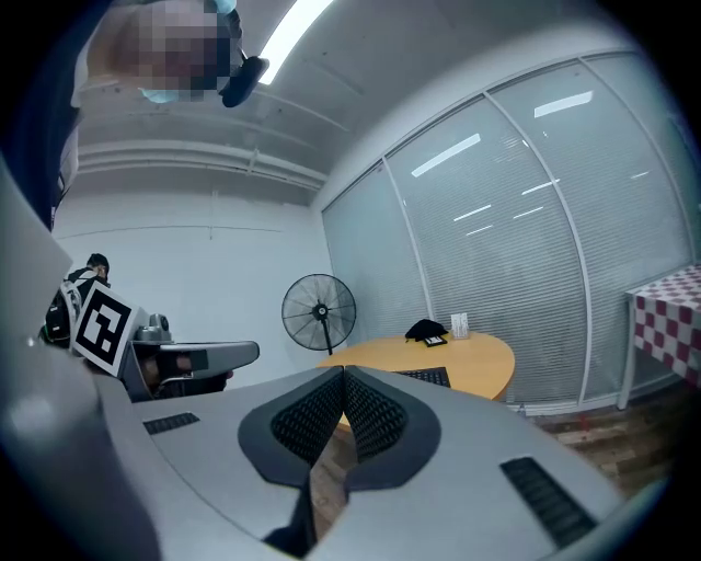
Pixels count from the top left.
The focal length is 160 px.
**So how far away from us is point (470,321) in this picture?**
Roughly 100.3 centimeters from the viewpoint.

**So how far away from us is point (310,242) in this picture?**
Roughly 219.2 centimeters from the viewpoint.

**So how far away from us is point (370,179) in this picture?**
Roughly 157.7 centimeters from the viewpoint.

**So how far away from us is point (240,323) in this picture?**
Roughly 147.9 centimeters from the viewpoint.

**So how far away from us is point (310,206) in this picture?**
Roughly 238.7 centimeters from the viewpoint.

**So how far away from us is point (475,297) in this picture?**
Roughly 97.7 centimeters from the viewpoint.

